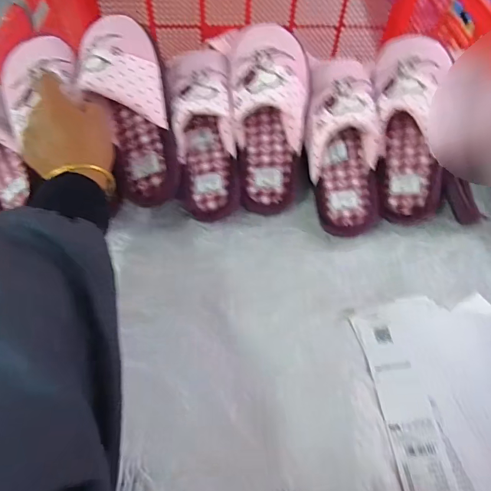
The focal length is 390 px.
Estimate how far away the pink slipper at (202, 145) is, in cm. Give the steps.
Edges: (194, 50), (213, 221)
Physical span across the view ~ 21.8 cm
Apparent span = sqrt((213 - 194)**2 + (221 - 50)**2) = 172 px
Distance = focal length * physical span / apparent span = 390 * 21.8 / 172 = 49.4 cm
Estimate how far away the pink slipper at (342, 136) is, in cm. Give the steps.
Edges: (341, 59), (341, 236)
Physical span across the view ~ 22.3 cm
Apparent span = 236 - 59 = 177 px
Distance = focal length * physical span / apparent span = 390 * 22.3 / 177 = 49.1 cm
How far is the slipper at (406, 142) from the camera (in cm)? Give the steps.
Edges: (416, 34), (401, 223)
Physical span across the view ~ 23.6 cm
Apparent span = sqrt((416 - 401)**2 + (223 - 34)**2) = 190 px
Distance = focal length * physical span / apparent span = 390 * 23.6 / 190 = 48.4 cm
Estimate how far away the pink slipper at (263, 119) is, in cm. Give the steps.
Edges: (267, 23), (275, 213)
Physical span across the view ~ 23.7 cm
Apparent span = sqrt((275 - 267)**2 + (213 - 23)**2) = 190 px
Distance = focal length * physical span / apparent span = 390 * 23.7 / 190 = 48.6 cm
